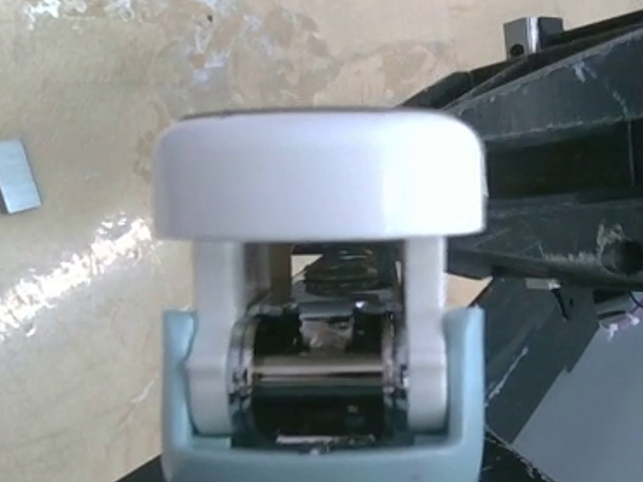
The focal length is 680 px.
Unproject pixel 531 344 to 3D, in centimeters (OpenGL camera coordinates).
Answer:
(15.8, -7.8, -49.0)

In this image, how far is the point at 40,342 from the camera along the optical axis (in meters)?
0.262

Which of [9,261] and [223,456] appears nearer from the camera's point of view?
[223,456]

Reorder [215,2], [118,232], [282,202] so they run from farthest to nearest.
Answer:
1. [215,2]
2. [118,232]
3. [282,202]

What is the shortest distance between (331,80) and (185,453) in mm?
306

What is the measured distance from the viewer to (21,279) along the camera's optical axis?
10.10 inches

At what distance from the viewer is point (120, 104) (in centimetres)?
28.1

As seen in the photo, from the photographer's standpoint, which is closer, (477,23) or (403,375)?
(403,375)

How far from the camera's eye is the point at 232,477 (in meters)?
0.069

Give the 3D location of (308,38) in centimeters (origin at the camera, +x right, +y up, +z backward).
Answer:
(-0.6, 10.2, -34.7)

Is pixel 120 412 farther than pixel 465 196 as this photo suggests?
Yes

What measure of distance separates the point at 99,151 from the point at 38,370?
0.087 meters

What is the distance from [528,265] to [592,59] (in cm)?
4.5

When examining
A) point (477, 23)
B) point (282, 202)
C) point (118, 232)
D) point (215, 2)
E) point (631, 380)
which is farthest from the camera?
point (631, 380)

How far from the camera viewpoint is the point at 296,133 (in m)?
0.064

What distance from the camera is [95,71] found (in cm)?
27.4

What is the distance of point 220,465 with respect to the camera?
7.0 centimetres

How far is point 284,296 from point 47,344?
20.9cm

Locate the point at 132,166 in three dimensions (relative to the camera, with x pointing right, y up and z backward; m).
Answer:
(-0.076, 0.030, -0.285)

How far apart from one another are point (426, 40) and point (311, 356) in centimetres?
36.7

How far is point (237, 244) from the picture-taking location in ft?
0.242

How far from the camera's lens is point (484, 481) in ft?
0.267
